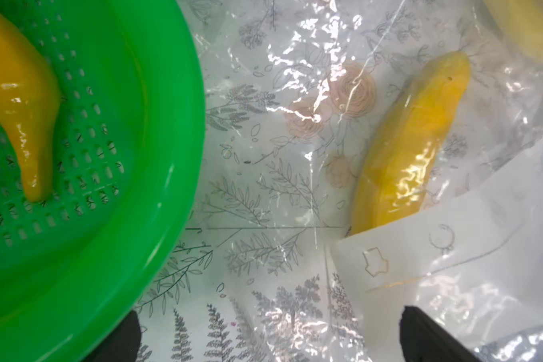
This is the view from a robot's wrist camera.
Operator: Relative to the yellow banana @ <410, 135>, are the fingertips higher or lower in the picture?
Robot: lower
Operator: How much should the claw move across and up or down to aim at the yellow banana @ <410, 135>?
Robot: right 0.083m, up 0.033m
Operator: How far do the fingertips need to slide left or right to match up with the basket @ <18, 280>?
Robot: left 0.123m
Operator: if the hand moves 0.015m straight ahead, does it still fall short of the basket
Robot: yes
